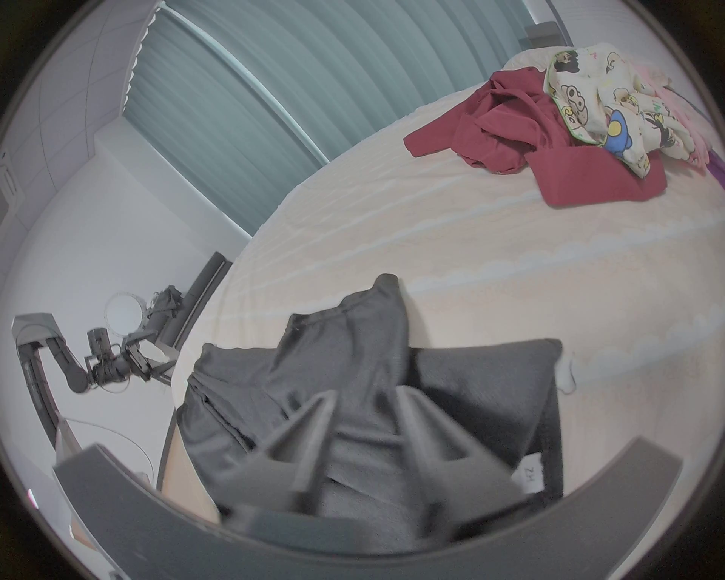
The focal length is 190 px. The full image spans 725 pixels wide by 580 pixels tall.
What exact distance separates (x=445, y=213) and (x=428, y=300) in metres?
0.10

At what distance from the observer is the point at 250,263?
25.04 inches

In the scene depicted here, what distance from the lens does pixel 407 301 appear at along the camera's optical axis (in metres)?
0.16

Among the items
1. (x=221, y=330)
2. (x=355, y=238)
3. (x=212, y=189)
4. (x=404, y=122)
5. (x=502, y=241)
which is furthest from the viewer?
(x=212, y=189)

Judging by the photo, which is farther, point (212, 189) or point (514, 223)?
point (212, 189)

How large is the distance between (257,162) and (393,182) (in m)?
1.84

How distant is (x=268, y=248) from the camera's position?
0.59 m

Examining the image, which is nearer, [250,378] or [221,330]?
[250,378]

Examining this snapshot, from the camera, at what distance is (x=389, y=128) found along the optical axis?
725 millimetres

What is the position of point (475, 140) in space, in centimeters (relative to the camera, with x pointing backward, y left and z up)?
(-17.7, -13.5, 17.7)

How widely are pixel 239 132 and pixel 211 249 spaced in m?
1.40

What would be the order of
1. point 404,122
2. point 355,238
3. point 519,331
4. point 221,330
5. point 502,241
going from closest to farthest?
point 519,331 < point 502,241 < point 355,238 < point 221,330 < point 404,122

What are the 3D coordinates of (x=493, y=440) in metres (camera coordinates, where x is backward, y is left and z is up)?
(-0.067, -0.062, -0.071)

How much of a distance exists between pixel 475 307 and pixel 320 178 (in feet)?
3.13

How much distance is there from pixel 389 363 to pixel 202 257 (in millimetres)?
2724

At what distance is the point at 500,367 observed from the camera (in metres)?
0.08

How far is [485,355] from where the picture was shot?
0.09m

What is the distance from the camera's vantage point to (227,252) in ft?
7.00

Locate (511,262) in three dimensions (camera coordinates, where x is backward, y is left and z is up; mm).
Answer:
(-118, -107, 20)

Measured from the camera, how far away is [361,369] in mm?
136

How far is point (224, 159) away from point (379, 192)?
2086 mm

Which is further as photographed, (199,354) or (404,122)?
(404,122)

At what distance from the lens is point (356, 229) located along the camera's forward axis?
11.20 inches
